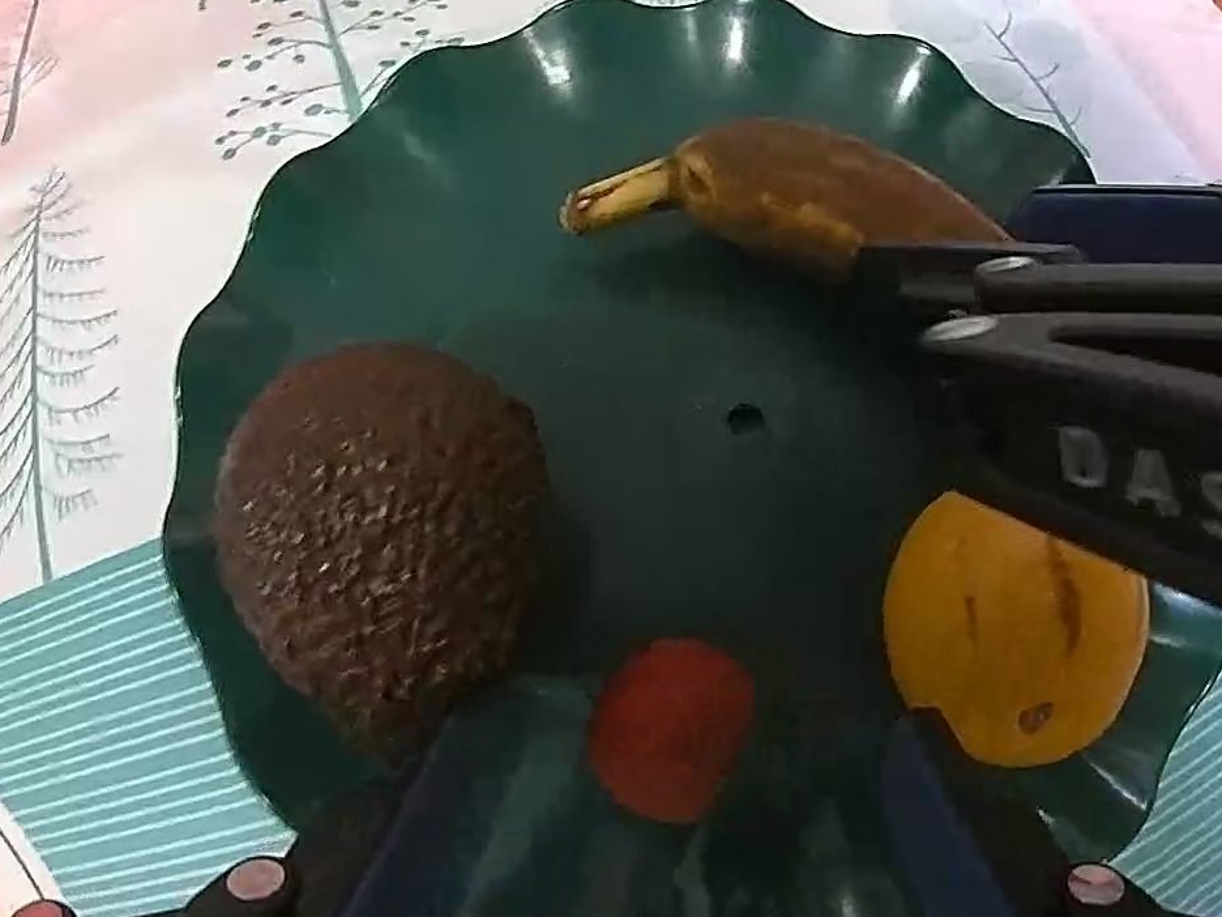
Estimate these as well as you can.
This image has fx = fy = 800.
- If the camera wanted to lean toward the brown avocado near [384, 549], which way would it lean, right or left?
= left
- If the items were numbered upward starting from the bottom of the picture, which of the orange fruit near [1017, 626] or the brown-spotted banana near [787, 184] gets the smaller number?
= the orange fruit
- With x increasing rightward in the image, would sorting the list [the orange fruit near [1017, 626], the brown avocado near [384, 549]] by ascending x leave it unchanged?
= no
